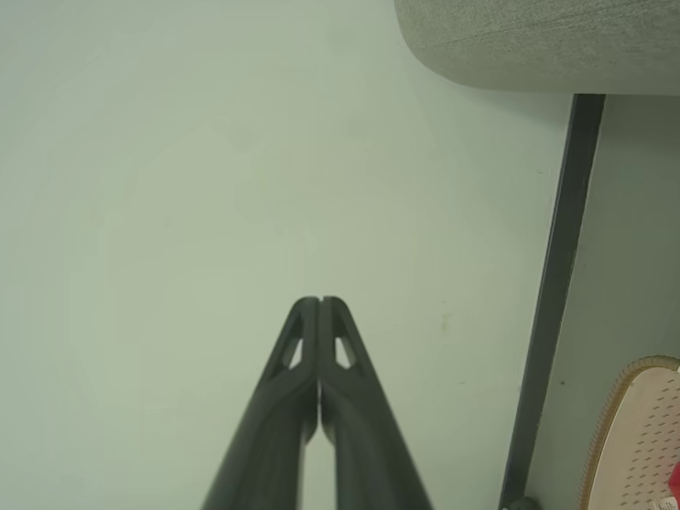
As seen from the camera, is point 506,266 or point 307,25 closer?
point 307,25

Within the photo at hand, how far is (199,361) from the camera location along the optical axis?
2.230 ft

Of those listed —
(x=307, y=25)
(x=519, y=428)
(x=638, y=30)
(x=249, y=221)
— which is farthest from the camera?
(x=519, y=428)

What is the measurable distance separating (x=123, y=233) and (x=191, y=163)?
131 mm

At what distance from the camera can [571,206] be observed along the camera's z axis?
686mm

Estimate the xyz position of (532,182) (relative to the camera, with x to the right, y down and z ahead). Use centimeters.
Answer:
(28.2, -10.6, 66.8)

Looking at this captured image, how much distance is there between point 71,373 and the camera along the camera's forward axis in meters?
0.641

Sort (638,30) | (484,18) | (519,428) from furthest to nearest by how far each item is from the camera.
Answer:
(519,428)
(484,18)
(638,30)

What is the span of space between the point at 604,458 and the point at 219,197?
56.0cm

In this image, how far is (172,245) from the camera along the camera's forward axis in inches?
24.02

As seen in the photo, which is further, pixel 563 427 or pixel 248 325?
pixel 563 427

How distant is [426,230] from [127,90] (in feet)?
1.390

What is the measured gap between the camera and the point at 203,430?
724mm

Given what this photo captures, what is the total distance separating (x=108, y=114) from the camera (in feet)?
1.776

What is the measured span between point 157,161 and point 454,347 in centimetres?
53.4

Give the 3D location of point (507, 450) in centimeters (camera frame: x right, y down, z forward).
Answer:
(33.7, 39.2, 86.4)

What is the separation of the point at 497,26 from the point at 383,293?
445 millimetres

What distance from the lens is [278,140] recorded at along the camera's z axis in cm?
58.6

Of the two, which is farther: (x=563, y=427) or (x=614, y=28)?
(x=563, y=427)

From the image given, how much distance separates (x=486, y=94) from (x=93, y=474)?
33.13 inches

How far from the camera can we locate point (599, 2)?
207mm

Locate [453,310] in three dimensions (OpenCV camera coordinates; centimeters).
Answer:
(18.5, 9.0, 72.4)

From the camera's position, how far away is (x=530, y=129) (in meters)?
0.638
